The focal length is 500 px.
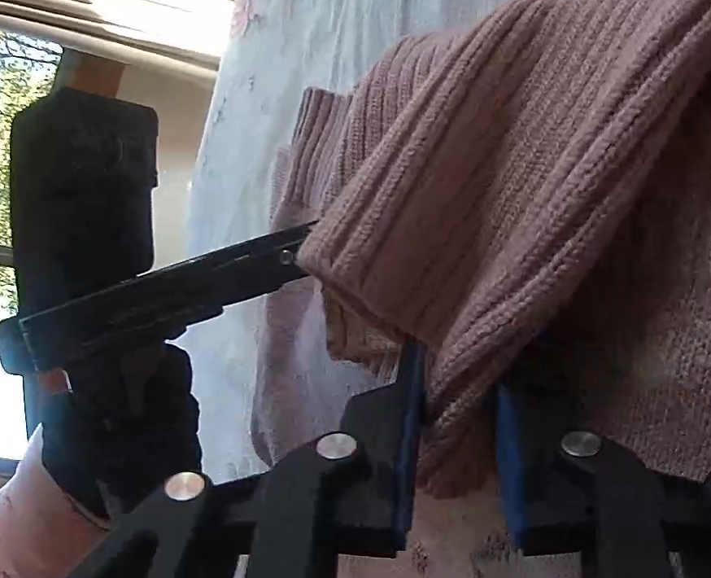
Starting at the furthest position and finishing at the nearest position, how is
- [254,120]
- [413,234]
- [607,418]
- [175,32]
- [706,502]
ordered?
[175,32] > [254,120] > [413,234] > [607,418] > [706,502]

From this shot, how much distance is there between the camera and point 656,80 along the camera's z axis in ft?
0.260

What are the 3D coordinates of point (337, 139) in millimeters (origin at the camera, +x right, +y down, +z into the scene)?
(-13, -91, 298)

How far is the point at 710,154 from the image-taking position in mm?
86

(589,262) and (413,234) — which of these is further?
(413,234)

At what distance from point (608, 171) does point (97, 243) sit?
18.5 cm

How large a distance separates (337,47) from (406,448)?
358 millimetres

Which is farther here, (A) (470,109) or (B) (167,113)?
(B) (167,113)

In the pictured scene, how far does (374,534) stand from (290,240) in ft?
0.395

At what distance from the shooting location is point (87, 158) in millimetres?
179

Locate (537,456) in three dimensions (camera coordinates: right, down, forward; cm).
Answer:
(3.0, 3.0, 8.0)

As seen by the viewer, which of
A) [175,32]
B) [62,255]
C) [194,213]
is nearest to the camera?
[62,255]

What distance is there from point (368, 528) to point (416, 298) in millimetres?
73

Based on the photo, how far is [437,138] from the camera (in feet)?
0.400

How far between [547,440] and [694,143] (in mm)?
73

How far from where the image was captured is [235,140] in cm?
54.6

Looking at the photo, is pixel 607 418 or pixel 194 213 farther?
pixel 194 213

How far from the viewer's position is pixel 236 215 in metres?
0.511

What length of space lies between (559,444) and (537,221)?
0.158ft

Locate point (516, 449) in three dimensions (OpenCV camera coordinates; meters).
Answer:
(0.027, 0.029, 0.082)

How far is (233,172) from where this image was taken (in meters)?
0.535

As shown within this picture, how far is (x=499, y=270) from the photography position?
0.355ft

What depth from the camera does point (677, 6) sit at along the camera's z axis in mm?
74
